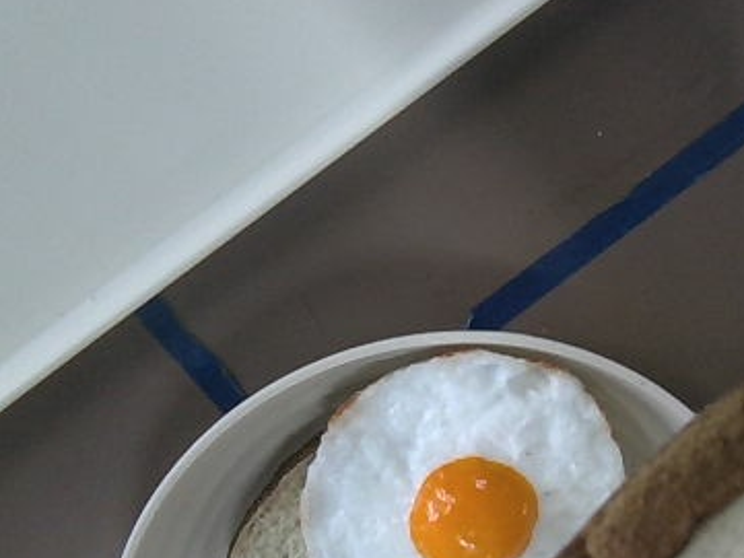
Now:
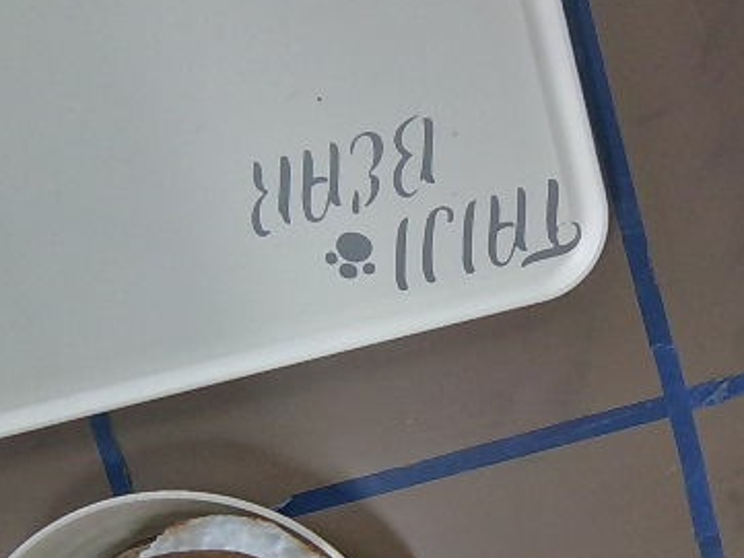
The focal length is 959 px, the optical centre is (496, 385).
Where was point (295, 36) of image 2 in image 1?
out of view
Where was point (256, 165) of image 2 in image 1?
out of view
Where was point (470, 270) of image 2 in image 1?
out of view
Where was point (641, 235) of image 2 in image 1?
out of view
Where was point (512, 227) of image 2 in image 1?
out of view
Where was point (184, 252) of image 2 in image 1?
out of view
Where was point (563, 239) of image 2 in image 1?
out of view
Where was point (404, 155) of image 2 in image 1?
out of view
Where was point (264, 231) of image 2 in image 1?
out of view
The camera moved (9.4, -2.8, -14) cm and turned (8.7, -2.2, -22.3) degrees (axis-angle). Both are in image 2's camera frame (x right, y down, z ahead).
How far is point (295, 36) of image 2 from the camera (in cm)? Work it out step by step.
Match in image 1: out of view, so can't triangulate
Depth by eye ≈ 39.0 cm
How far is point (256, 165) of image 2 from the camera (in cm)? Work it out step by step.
Match in image 1: out of view, so can't triangulate
Depth by eye ≈ 39.8 cm
